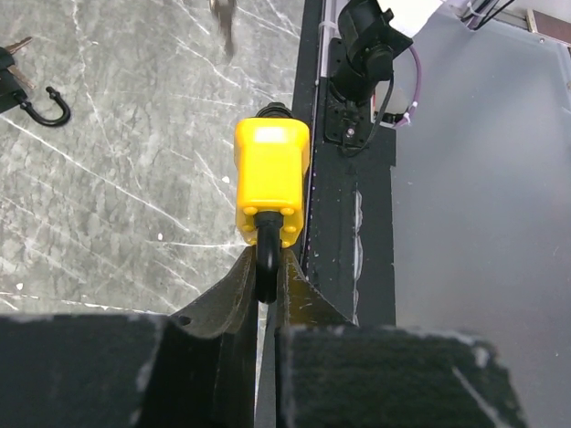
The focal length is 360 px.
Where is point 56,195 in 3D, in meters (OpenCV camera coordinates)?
(-0.256, -0.020, 0.396)

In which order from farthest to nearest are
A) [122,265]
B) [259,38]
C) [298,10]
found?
[298,10]
[259,38]
[122,265]

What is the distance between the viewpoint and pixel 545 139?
2.051 feet

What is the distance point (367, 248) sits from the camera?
458mm

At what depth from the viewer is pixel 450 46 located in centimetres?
65.4

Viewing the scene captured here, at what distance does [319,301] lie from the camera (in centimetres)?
9.2

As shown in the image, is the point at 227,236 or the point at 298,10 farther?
the point at 298,10

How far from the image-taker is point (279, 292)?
0.099 meters

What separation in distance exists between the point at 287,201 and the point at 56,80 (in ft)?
1.528

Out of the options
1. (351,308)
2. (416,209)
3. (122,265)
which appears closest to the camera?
(122,265)

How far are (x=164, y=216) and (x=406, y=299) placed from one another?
12.23 inches

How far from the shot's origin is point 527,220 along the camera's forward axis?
21.39 inches

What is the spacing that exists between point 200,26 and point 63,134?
25.7 cm

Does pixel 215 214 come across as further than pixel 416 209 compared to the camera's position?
No

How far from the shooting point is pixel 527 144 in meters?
0.608

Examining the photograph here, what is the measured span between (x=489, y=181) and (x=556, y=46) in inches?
17.15

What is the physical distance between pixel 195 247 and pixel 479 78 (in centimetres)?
58.2

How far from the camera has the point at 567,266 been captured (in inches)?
20.88

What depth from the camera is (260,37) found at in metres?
0.554

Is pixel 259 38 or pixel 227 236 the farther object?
pixel 259 38

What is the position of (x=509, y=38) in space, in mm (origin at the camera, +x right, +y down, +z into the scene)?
(450, -352, 710)

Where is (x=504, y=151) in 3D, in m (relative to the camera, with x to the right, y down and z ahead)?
(0.364, -0.103, 0.587)

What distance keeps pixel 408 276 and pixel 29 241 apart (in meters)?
0.439
